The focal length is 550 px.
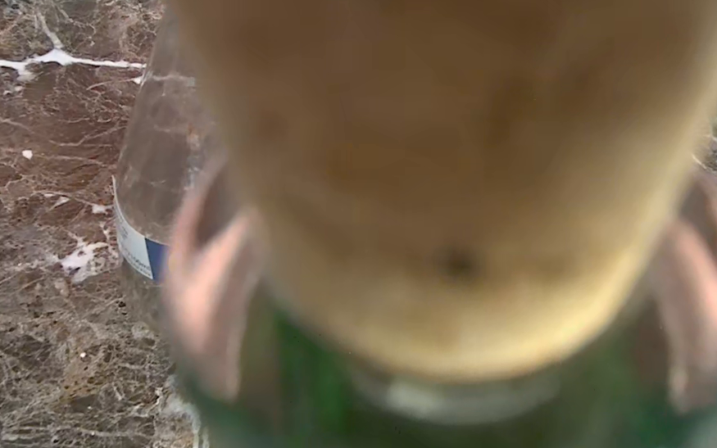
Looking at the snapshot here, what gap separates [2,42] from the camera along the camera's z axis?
45.1cm

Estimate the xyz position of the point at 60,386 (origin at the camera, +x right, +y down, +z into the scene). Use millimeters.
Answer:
(-168, 85, 365)

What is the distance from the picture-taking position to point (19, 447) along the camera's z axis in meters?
0.35

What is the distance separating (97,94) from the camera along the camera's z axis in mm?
455

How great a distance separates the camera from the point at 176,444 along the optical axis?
14.43 inches

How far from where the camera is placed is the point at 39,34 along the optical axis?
462 millimetres

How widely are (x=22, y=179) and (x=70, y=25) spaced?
13.7cm

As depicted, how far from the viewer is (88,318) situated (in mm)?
384

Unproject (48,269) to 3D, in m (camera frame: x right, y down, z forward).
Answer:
(-0.191, 0.023, 0.391)

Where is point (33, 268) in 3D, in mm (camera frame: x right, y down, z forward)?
(-199, 22, 389)

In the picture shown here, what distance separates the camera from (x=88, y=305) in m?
0.39

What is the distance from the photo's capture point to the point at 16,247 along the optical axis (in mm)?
392

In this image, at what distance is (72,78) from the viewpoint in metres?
0.45
